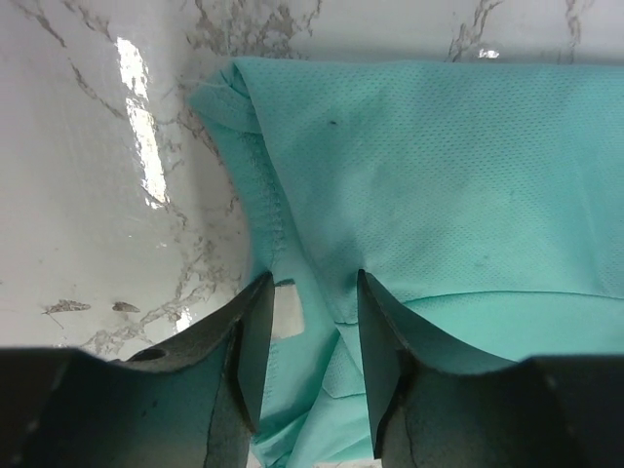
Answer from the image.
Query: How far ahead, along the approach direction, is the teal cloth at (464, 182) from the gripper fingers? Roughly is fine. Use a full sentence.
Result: Projected onto the approach axis, the distance from the fingertips to the teal cloth at (464, 182) comes to 2 cm.
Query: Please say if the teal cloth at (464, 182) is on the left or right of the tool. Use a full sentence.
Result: In this image, the teal cloth at (464, 182) sits on the gripper's right.
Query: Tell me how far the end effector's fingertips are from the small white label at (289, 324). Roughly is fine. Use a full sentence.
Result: The distance separating the small white label at (289, 324) from the fingertips is 3 cm.
